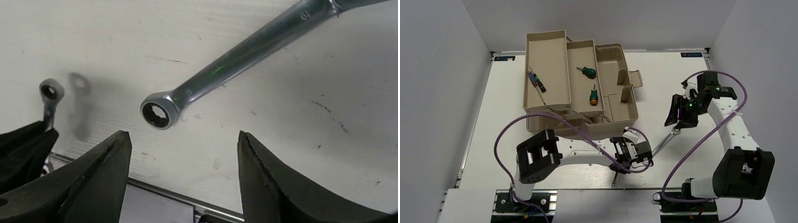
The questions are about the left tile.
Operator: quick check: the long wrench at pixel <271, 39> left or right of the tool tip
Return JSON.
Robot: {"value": "right"}
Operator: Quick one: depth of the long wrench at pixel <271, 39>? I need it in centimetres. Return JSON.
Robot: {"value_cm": 23.7}
